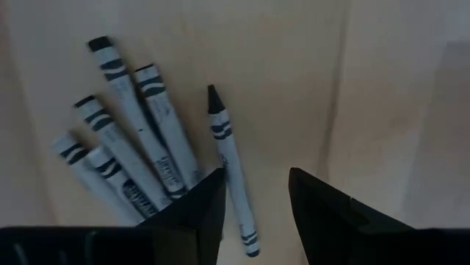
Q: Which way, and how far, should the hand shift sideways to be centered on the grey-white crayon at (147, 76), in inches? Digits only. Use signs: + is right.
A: -1.8
